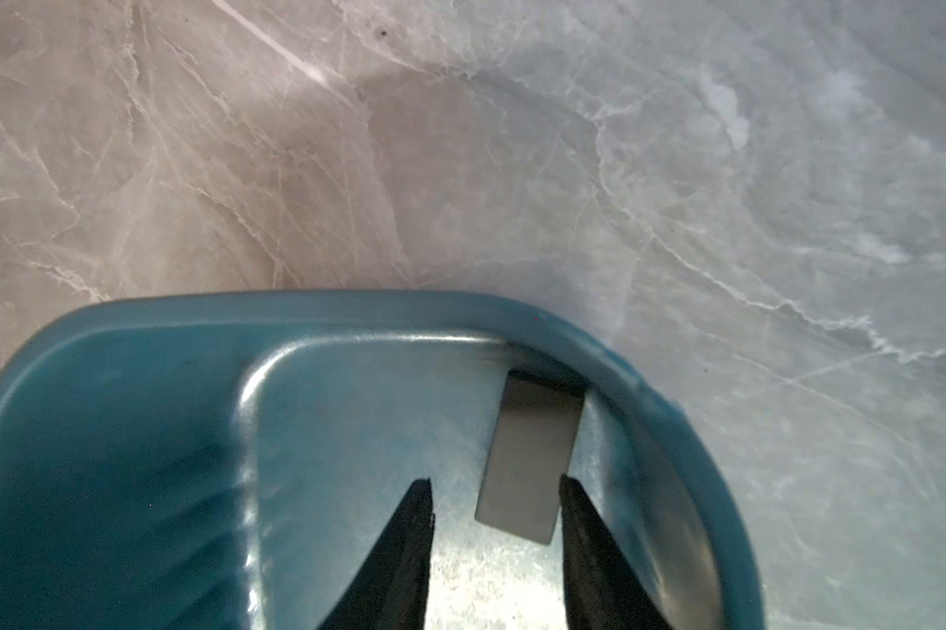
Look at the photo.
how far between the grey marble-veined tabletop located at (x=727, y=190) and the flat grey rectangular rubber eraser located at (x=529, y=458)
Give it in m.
0.097 m
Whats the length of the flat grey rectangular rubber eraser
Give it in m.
0.045 m
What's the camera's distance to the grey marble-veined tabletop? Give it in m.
0.115 m
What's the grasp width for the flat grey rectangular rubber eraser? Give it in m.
0.024 m
